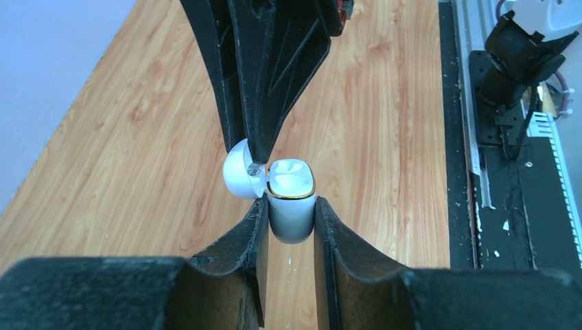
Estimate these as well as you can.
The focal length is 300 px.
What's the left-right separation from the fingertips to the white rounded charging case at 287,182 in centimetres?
left 0.2 cm
